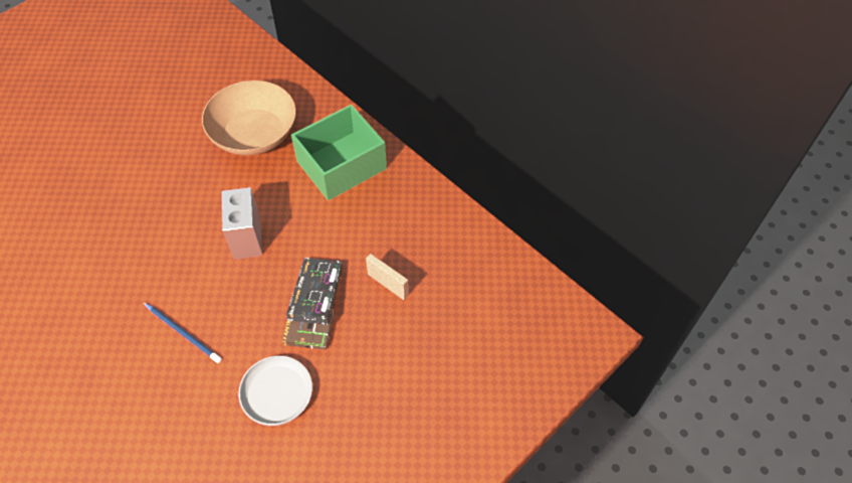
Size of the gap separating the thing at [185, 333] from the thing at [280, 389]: 4.4 cm
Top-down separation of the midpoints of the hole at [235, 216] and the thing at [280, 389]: 22.8 cm
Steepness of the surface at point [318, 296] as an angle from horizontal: 11 degrees
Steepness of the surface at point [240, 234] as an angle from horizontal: 90 degrees
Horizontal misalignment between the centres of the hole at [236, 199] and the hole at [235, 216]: 2.9 cm
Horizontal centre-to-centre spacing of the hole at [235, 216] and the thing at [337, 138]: 19.2 cm
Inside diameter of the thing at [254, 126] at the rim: 13.6 cm
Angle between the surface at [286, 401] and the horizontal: 0 degrees
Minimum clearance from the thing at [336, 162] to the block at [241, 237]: 9.5 cm
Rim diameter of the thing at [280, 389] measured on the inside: 8.7 cm
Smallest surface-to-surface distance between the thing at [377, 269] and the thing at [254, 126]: 24.1 cm
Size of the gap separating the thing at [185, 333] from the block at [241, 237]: 11.8 cm
